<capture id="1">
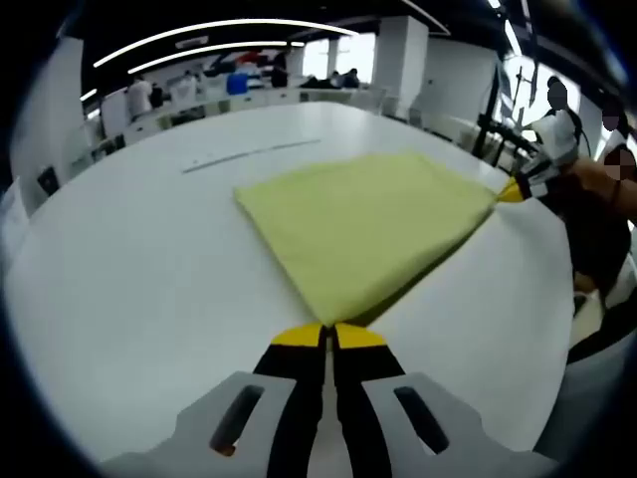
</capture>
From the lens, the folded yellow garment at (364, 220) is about 20 centimetres away.
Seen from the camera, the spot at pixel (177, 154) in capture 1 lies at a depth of 37 centimetres.
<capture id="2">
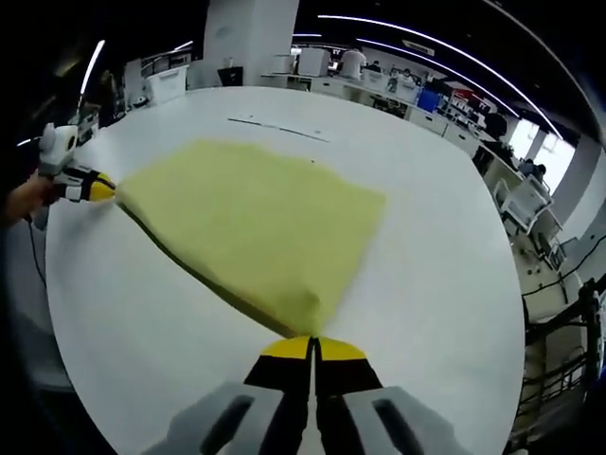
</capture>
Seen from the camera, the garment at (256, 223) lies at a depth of 19 centimetres.
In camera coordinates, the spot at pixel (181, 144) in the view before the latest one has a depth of 41 centimetres.
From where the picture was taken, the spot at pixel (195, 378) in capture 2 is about 10 centimetres away.
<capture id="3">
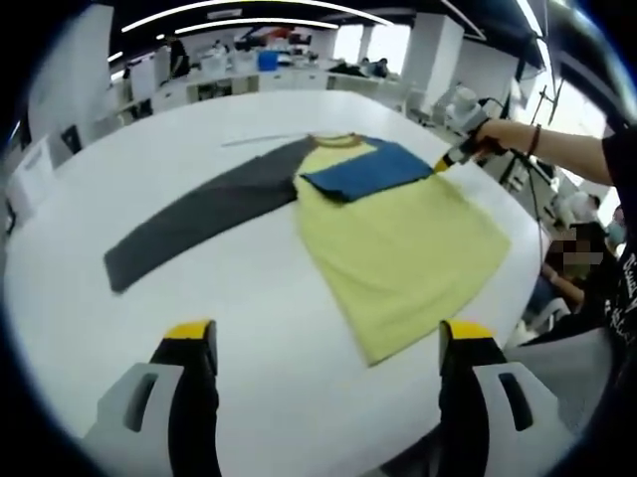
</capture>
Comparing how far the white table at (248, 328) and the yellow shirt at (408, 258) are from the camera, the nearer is the white table.
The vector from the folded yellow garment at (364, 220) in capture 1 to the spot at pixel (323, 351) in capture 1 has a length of 14 centimetres.
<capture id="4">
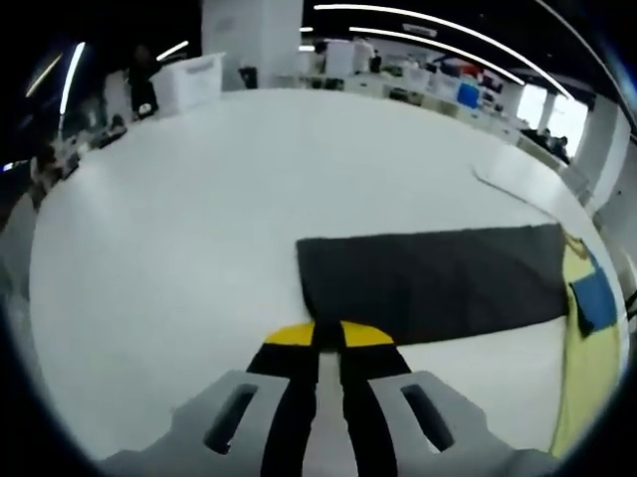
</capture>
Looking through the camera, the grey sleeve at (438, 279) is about 15 centimetres away.
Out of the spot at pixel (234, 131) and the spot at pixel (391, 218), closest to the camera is the spot at pixel (391, 218).
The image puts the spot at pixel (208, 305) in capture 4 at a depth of 12 centimetres.
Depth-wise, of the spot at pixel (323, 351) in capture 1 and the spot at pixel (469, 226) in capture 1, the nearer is the spot at pixel (323, 351) in capture 1.
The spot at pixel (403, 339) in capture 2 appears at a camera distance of 14 centimetres.
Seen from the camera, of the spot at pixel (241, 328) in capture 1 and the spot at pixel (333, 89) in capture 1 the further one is the spot at pixel (333, 89) in capture 1.
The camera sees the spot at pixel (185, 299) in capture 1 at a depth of 13 centimetres.
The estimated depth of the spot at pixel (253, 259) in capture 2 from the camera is 17 centimetres.
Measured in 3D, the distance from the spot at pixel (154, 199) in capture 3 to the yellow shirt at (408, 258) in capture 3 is 39 centimetres.
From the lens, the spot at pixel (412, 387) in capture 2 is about 12 centimetres away.
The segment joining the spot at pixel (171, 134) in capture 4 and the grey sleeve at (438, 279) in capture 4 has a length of 63 centimetres.
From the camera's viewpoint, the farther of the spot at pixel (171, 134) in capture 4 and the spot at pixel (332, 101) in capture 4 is the spot at pixel (332, 101) in capture 4.
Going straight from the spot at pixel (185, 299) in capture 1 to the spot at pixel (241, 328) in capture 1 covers 5 centimetres.
